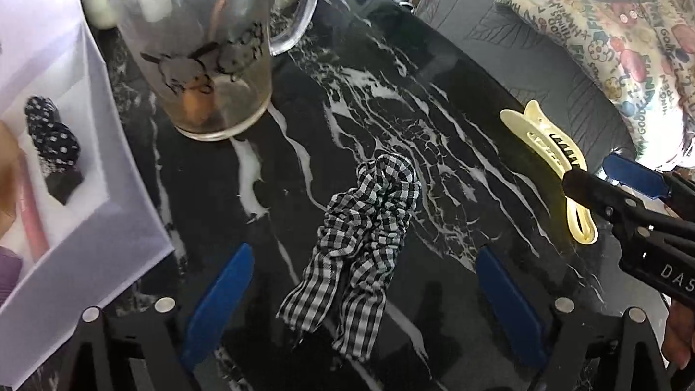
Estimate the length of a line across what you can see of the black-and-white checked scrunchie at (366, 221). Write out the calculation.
Physical size ≈ 3.6 cm
Edge pixels: (318, 229), (395, 265)
Apparent size = √((395 - 318)² + (265 - 229)²) = 85 px
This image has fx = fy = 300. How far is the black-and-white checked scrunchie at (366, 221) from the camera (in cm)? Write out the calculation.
Depth = focal length × physical size / apparent size = 300 × 3.6 / 85 = 12.7 cm
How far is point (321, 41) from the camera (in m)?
0.229
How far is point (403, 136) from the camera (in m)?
0.182
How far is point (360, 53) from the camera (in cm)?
22.4
